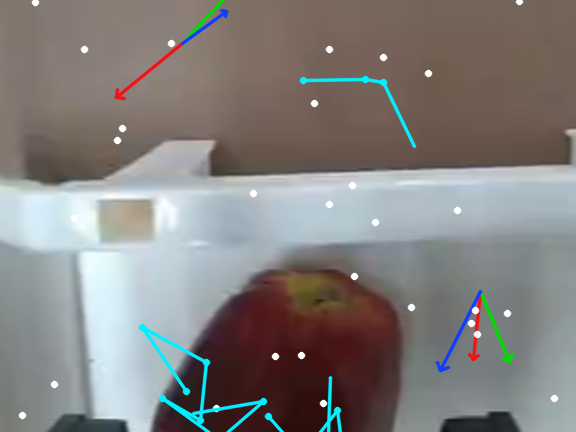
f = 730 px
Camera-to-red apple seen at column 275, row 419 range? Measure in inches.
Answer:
Seen from the camera, the red apple seen at column 275, row 419 lies at a depth of 7.3 in.
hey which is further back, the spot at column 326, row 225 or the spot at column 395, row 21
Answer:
In this photo, of the spot at column 326, row 225 and the spot at column 395, row 21, the more distant one is the spot at column 395, row 21.
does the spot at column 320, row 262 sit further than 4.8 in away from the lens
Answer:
Yep.
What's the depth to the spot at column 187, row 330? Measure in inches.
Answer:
Measured from the camera, the spot at column 187, row 330 is 9.9 in away.
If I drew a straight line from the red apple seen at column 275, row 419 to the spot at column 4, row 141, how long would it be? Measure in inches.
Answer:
The straight-line distance between the red apple seen at column 275, row 419 and the spot at column 4, row 141 is 5.1 in.
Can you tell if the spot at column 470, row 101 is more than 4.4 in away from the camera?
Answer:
Yep.
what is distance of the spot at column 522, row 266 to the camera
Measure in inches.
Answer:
The spot at column 522, row 266 lies at roughly 9.8 in from the camera.
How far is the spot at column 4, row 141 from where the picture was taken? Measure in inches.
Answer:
The spot at column 4, row 141 has a depth from the camera of 9.4 in.
